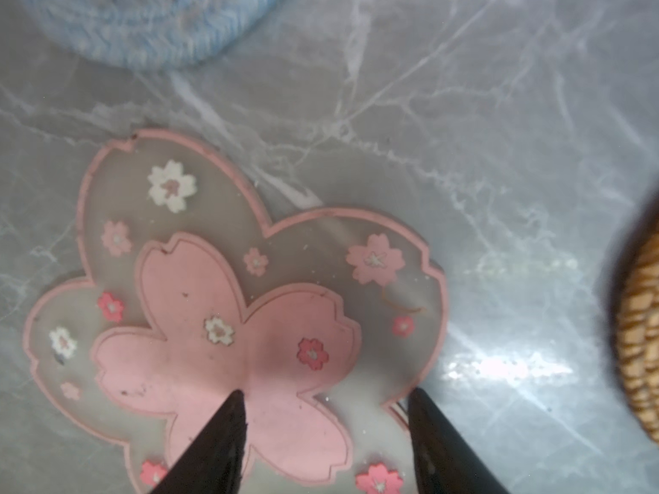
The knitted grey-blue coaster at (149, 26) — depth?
It's roughly 0.071 m from the lens.

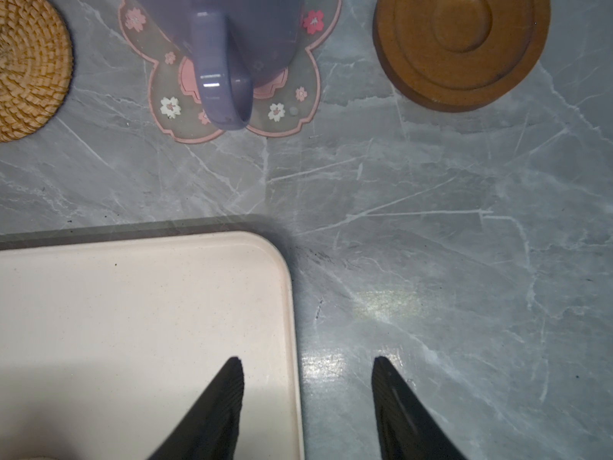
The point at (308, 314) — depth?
It's roughly 0.182 m from the lens.

